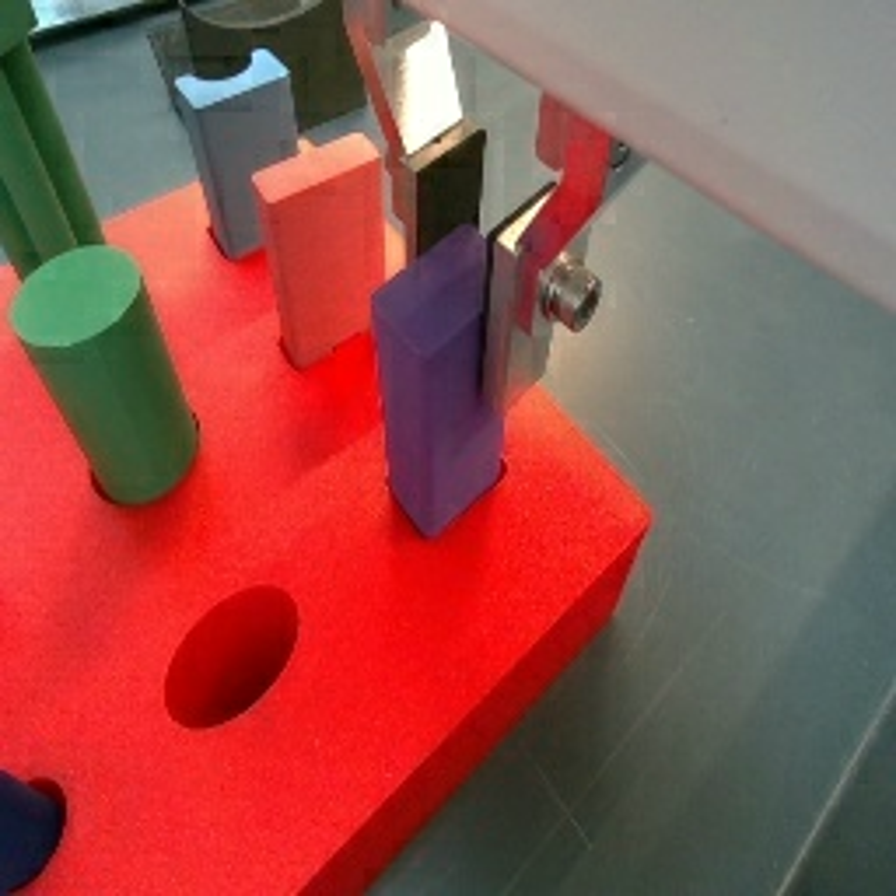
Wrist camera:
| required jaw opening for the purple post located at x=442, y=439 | 24 mm |
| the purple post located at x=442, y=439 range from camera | 143 mm |
